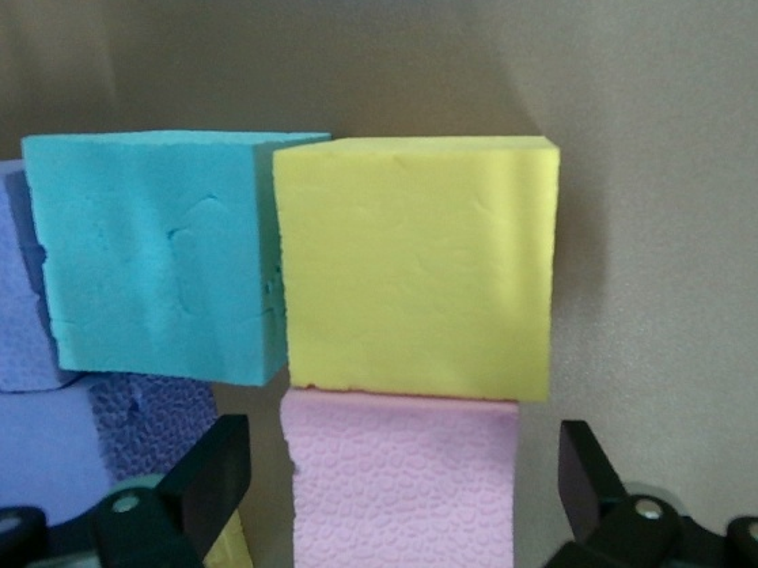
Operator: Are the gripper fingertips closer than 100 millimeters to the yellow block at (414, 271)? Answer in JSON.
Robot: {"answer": true}
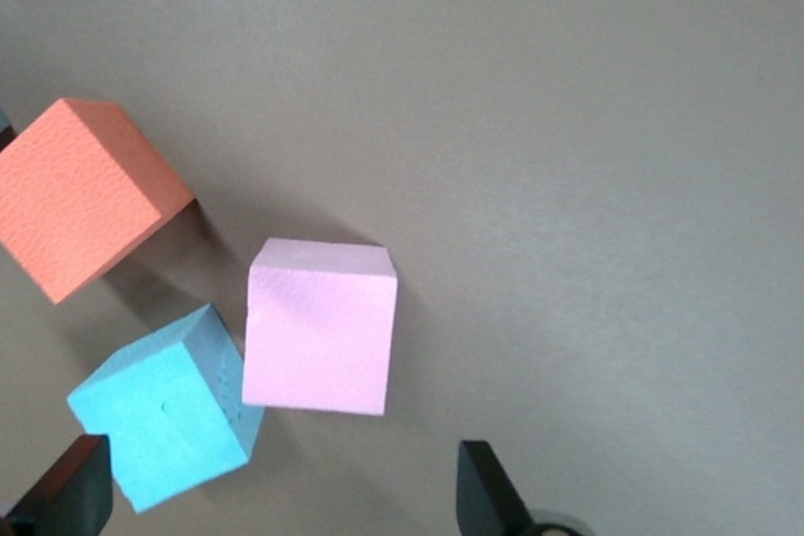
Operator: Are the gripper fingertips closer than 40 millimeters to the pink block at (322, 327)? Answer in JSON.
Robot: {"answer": false}
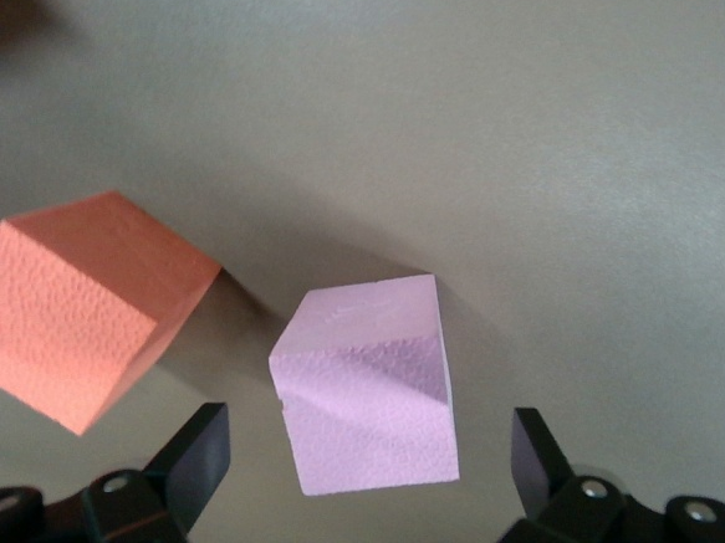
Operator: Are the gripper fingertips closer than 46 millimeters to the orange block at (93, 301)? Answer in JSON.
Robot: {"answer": false}
